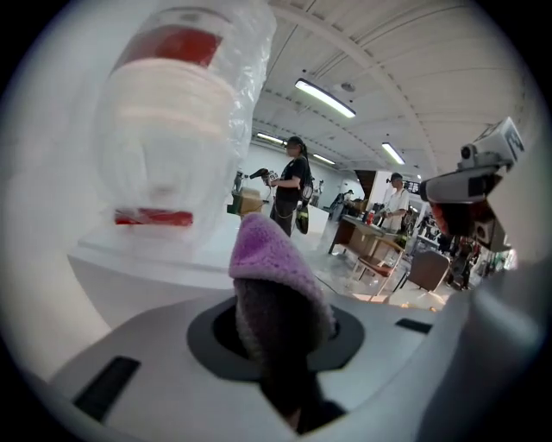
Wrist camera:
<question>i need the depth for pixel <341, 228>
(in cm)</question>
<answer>approximately 202.4 cm</answer>
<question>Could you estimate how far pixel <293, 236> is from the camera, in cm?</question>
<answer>approximately 263.6 cm</answer>
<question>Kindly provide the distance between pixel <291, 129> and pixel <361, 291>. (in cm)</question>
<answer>approximately 430.8 cm</answer>
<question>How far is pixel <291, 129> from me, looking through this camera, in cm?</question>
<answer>approximately 349.5 cm</answer>
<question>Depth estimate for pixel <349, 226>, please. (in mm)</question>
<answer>approximately 2060 mm</answer>
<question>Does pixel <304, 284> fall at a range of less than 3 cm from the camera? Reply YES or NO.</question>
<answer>NO</answer>
